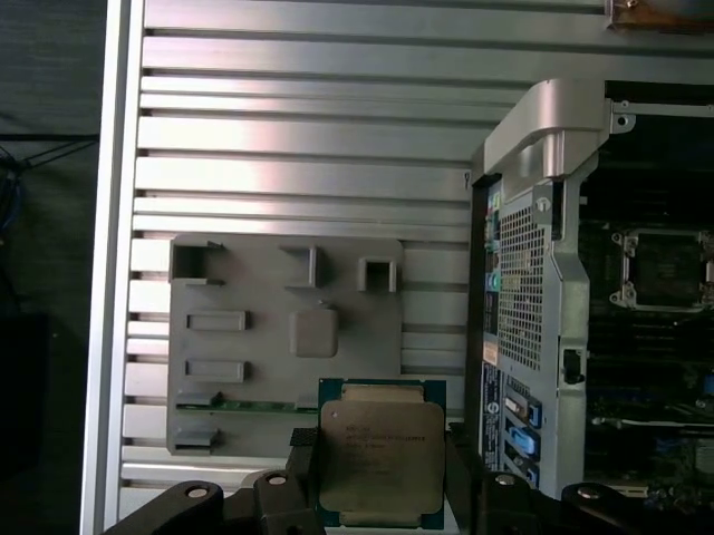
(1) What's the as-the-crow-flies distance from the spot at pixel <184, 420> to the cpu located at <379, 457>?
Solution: About 322mm
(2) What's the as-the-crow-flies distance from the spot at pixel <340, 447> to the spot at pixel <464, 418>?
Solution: About 288mm
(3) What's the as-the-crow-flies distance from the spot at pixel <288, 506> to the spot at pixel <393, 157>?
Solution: About 374mm
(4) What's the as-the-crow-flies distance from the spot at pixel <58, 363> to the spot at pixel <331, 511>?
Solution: About 1426mm
